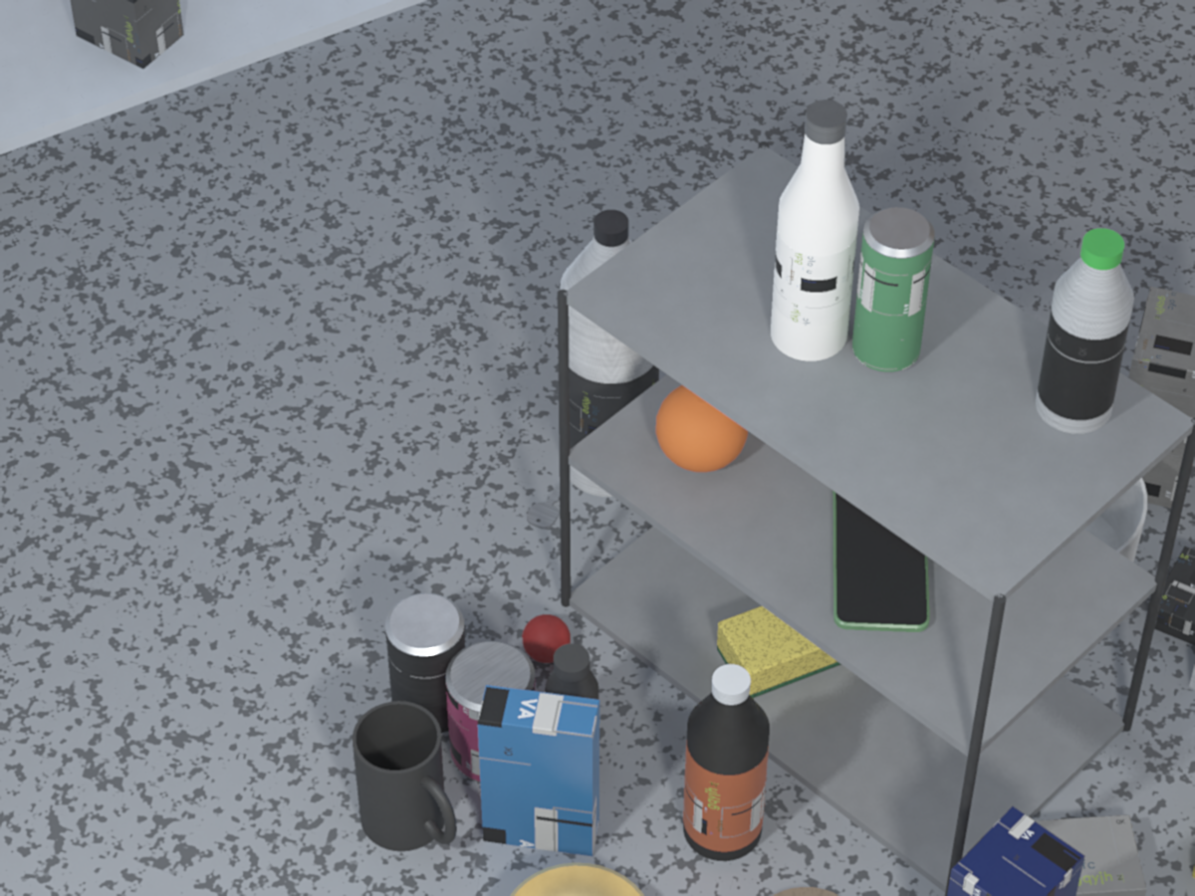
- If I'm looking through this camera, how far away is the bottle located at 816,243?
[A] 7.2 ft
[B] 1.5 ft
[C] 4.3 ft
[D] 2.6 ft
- [A] 7.2 ft
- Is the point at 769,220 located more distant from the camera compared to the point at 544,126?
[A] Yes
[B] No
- [B] No
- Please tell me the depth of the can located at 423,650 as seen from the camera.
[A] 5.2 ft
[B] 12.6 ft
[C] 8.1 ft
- [C] 8.1 ft
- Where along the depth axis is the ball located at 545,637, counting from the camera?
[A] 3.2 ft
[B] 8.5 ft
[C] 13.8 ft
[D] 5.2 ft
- [B] 8.5 ft
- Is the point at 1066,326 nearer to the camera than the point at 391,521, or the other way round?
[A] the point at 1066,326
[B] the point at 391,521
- [A] the point at 1066,326
